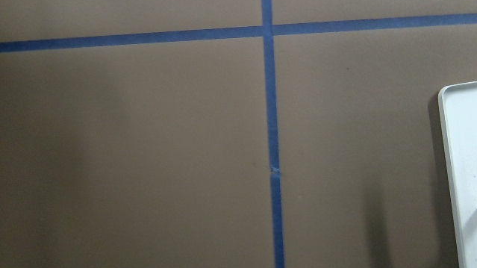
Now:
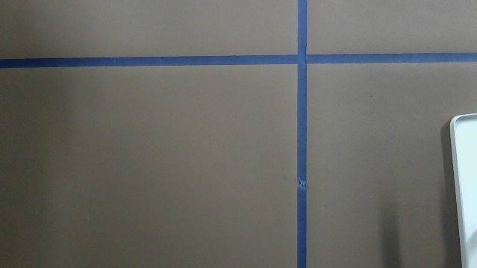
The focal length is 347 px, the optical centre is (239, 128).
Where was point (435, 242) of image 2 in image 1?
[427, 230]
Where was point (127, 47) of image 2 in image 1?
[72, 27]
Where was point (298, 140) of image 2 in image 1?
[268, 122]
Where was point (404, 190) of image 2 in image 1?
[389, 173]
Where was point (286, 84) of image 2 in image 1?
[251, 60]
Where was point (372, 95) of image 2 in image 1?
[348, 68]
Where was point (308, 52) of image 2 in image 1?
[274, 22]
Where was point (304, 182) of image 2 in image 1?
[277, 169]
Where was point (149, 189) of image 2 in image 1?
[105, 185]
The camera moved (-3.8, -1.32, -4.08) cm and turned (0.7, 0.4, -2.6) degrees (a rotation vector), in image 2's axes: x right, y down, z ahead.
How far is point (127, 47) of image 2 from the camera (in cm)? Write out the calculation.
In image 1: (72, 27)
Lens distortion: small
With the camera's turn undone = (72, 27) rotated by (-0.7, -0.4, 2.6) degrees = (74, 24)
Shift in x = 74 - 127 = -53 px
Pixels from centre = 74 - 239 = -165 px
Depth = (focal length * move right - pixels from centre * move ahead) / shift = (347 * (-3.8) - (-165) * (-4.08)) / (-53) = (-1318.6 - 673.2) / (-53) = -1991.8 / (-53) = 37.6 cm
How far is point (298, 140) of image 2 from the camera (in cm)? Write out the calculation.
In image 1: (268, 122)
Lens distortion: small
With the camera's turn undone = (268, 122) rotated by (-0.7, -0.4, 2.6) degrees = (266, 128)
Shift in x = 266 - 298 = -32 px
Pixels from centre = 266 - 239 = 27 px
Depth = (focal length * move right - pixels from centre * move ahead) / shift = (347 * (-3.8) - 27 * (-4.08)) / (-32) = (-1318.6 - (-110.16)) / (-32) = -1208.44 / (-32) = 37.8 cm
